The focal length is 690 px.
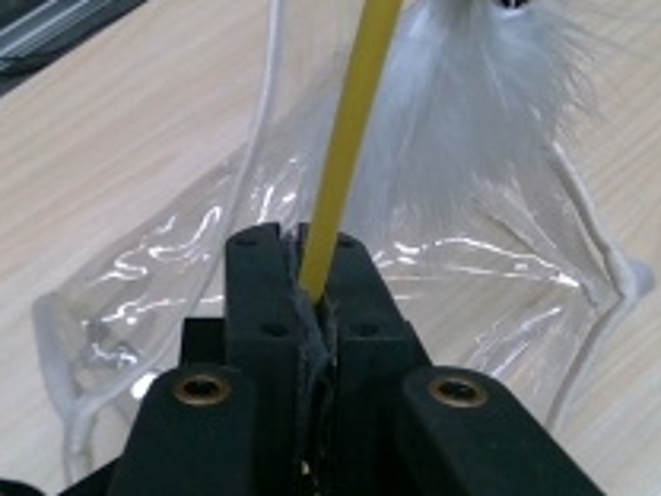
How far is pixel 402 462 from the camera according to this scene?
8.0 centimetres

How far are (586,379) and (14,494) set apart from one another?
1.255 ft

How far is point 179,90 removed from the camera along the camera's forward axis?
460 millimetres

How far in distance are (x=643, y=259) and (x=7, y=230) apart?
384mm

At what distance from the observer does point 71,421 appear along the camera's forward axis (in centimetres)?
36.9

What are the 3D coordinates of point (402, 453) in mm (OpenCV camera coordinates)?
(7, 22, 75)

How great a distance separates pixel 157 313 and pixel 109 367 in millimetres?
41

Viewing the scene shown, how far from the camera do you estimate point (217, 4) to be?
1.600ft

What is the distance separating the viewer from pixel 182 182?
436 mm

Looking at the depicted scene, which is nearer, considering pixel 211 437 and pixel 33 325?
pixel 211 437

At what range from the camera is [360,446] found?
8.6cm

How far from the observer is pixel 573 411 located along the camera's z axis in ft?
1.289

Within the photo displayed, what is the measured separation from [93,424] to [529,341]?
9.80 inches

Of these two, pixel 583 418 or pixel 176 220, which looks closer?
pixel 583 418

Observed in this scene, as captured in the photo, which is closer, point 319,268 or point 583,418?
point 319,268

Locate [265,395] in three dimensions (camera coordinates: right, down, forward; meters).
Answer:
(-0.008, 0.018, 0.086)

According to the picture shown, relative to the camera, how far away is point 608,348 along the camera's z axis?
0.407 metres

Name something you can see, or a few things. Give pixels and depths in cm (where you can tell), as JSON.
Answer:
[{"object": "rod", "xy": [367, 71], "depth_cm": 8.6}, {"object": "white feather", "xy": [484, 106]}]
